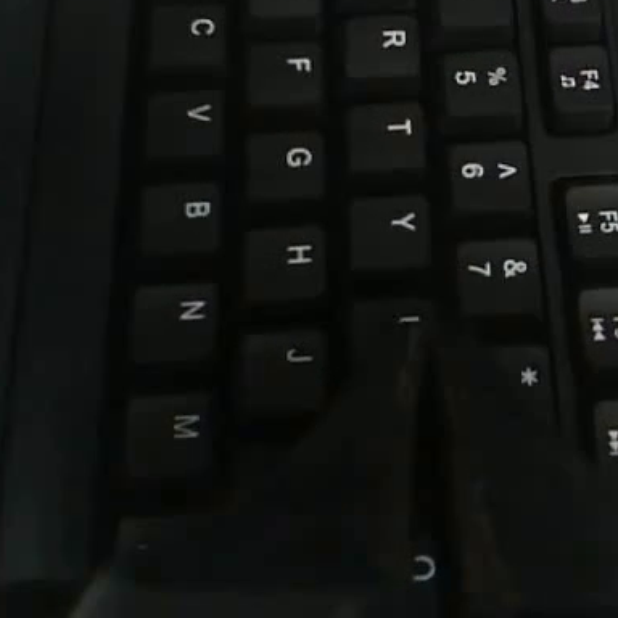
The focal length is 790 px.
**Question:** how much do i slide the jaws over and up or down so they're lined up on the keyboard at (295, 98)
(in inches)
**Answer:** left: 1.0in, then up: 1.5in

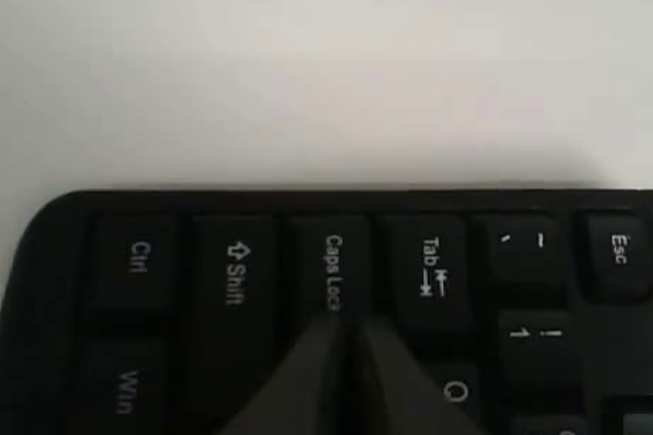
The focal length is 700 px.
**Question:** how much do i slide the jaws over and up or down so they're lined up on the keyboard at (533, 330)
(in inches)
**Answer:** right: 1.4in, then up: 0.2in

